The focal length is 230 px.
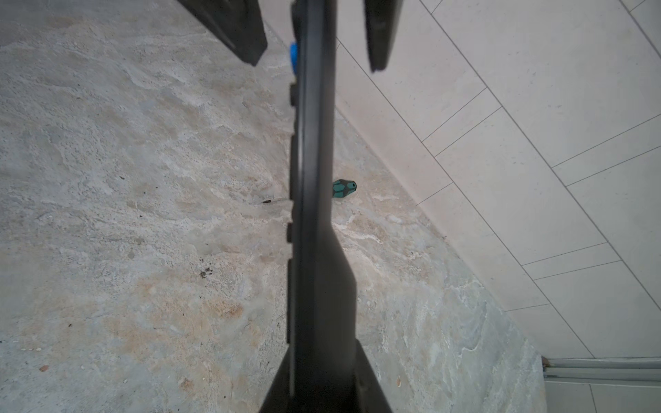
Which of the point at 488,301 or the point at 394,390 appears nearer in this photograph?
the point at 394,390

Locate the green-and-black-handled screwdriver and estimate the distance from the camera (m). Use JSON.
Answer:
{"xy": [344, 188], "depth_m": 0.349}

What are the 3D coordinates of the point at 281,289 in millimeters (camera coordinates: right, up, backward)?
(-41, -70, -259)

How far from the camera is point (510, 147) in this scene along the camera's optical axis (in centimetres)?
39.1

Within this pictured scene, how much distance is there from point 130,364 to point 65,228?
114mm

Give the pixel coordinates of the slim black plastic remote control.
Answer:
[314, 214]

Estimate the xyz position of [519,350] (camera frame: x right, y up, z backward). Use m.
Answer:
(0.415, -0.245, -0.476)

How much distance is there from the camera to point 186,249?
22.4 cm

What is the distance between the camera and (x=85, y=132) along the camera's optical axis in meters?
0.220

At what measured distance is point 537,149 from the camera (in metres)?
0.374

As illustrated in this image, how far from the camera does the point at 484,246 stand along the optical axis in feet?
1.615

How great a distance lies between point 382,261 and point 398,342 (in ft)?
0.350

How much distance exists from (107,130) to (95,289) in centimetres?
14.8

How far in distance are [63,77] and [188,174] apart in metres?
0.140

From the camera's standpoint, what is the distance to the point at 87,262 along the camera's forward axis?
184mm

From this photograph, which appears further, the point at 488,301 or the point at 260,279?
the point at 488,301

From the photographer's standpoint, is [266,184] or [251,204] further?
[266,184]

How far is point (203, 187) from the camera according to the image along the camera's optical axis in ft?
0.850

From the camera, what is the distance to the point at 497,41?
1.119ft
